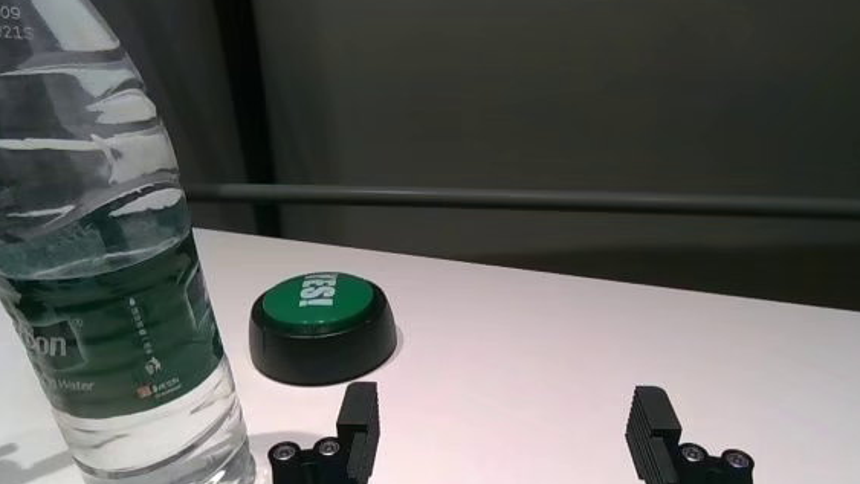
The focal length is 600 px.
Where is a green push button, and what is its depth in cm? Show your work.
Position in the image: (323, 319)
Edge pixels: (249, 329), (396, 329)
Apparent span = 396 - 249 = 147 px
True span: about 8.3 cm
Depth = focal length * true span / apparent span = 600 * 8.3 / 147 = 33.9 cm
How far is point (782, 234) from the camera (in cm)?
86.0
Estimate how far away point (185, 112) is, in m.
0.85
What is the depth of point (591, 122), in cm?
84.4
